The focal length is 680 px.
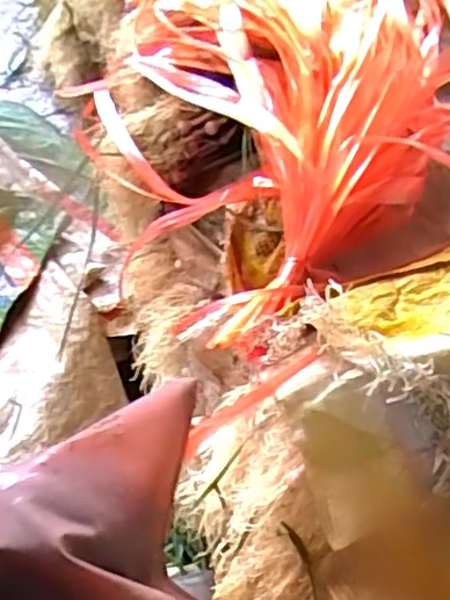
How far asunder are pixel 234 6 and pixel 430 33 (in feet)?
0.794

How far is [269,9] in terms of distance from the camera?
0.860 m

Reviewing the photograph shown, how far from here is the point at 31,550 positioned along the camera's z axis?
12.29 inches

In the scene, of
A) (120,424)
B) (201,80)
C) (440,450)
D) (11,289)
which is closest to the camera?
(120,424)

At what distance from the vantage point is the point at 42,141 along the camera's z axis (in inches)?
46.64

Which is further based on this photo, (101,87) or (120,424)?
(101,87)

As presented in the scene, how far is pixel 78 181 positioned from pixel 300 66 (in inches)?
16.23

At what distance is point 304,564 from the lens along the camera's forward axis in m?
0.530

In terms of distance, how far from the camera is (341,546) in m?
0.498

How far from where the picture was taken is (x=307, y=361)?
1.787 ft

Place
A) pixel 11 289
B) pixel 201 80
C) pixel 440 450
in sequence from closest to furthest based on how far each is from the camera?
pixel 440 450
pixel 201 80
pixel 11 289

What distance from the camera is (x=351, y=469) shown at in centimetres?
49.8

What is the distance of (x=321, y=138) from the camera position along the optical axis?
699mm

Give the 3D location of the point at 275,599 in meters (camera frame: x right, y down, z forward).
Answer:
(0.041, 0.247, 0.543)

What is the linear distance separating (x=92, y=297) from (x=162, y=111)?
10.04 inches

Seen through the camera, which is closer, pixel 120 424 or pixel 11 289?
pixel 120 424

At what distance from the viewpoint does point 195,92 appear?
806mm

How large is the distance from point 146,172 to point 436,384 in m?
0.449

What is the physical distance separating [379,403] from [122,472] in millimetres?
202

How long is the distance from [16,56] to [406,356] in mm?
1230

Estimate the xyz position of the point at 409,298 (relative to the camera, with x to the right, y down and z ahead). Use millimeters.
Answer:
(162, -1, 591)

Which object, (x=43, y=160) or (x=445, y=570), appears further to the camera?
(x=43, y=160)

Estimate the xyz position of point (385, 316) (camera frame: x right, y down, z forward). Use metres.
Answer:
(0.137, 0.014, 0.579)
